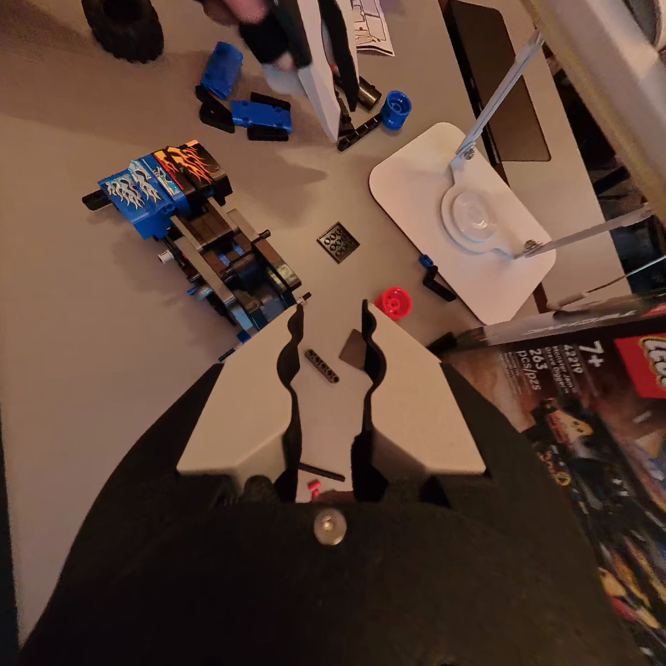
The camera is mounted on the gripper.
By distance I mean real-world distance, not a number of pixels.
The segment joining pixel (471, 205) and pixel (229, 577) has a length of 38 cm.
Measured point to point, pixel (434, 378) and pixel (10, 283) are 29 cm apart.
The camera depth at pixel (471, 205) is 32 cm.
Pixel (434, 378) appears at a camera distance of 9 cm.
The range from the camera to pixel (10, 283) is 20 cm.
